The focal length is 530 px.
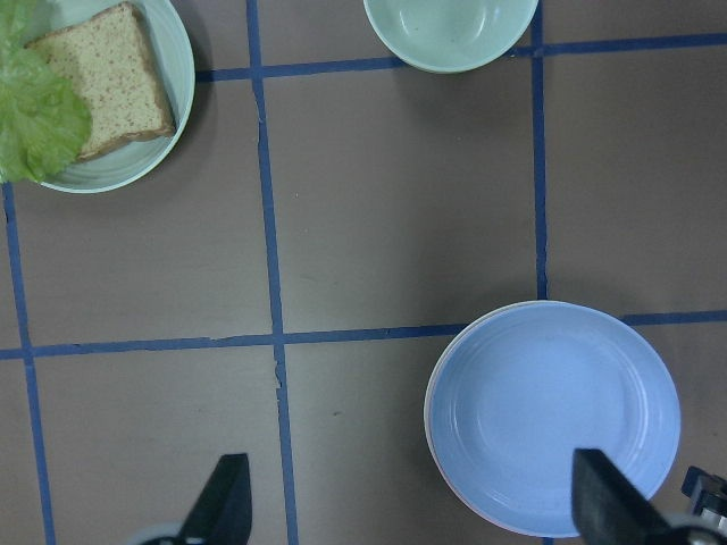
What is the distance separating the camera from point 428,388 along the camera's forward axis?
0.461 meters

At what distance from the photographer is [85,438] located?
0.506m

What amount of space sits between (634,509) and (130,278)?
472 mm

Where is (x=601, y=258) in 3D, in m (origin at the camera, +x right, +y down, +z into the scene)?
(0.210, -0.015, 0.471)

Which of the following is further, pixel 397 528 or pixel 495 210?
pixel 397 528

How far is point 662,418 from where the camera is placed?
44.9cm

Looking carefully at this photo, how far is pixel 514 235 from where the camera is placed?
0.473 meters

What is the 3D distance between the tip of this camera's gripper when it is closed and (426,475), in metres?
0.364

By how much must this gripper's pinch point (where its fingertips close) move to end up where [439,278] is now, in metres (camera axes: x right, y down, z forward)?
(0.054, -0.054, 0.319)

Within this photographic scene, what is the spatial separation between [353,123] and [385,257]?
123mm

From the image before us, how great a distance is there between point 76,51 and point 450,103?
1.072 ft

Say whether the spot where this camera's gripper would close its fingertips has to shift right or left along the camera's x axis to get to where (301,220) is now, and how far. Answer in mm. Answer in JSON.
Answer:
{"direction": "left", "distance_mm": 72}

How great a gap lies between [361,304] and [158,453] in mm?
243

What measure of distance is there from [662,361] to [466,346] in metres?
0.183

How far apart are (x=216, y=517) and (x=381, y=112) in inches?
16.04

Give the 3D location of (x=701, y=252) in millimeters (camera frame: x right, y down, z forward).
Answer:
(297, -20, 466)

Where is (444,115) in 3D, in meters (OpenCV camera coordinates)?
(0.069, -0.141, 0.466)

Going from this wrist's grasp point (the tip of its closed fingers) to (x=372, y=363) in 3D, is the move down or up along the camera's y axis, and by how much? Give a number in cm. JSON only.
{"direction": "down", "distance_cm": 2.6}

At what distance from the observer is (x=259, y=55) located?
18.46 inches

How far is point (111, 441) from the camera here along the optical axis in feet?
1.658

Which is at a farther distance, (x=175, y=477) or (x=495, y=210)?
(x=175, y=477)

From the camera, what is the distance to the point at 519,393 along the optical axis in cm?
47.8

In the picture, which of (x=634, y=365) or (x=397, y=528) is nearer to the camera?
(x=634, y=365)

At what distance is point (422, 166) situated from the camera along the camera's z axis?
471mm

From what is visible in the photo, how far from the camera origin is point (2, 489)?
1.691ft
